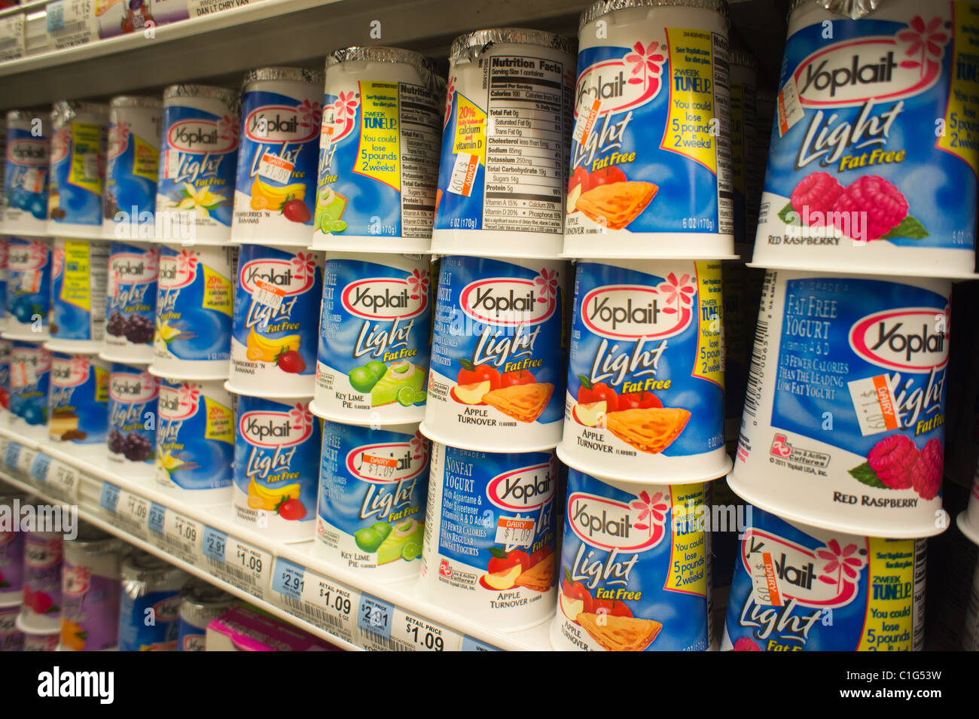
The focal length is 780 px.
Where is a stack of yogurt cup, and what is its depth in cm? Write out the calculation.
Location: (373, 306)
Edges: (369, 575), (381, 47)
Size in pixels = √((381 − 369)² + (575 − 47)²) = 528 px
Physical size ≈ 28.3 cm
Distance from the camera = focal length × physical size ÷ size in pixels = 780 × 28.3 ÷ 528 = 41.8 cm
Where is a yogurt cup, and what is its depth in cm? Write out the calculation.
Location: (848, 403)
Edges: (842, 530), (852, 276)
Size in pixels = √((852 − 842)² + (530 − 276)²) = 254 px
Physical size ≈ 9.8 cm
Distance from the camera = focal length × physical size ÷ size in pixels = 780 × 9.8 ÷ 254 = 30.1 cm
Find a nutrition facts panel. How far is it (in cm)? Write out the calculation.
Location: (526, 144)
Edges: (524, 230), (526, 58)
Size in pixels = √((526 − 524)² + (230 − 58)²) = 172 px
Physical size ≈ 8.1 cm
Distance from the camera = focal length × physical size ÷ size in pixels = 780 × 8.1 ÷ 172 = 36.7 cm
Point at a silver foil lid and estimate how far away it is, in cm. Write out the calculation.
Location: (507, 38)
Edges: (452, 42), (570, 40)
Size in pixels = √((570 − 452)² + (42 − 40)²) = 118 px
Physical size ≈ 5.5 cm
Distance from the camera = focal length × physical size ÷ size in pixels = 780 × 5.5 ÷ 118 = 36.4 cm
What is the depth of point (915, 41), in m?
0.283
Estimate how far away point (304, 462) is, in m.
0.471
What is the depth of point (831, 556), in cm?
30.6
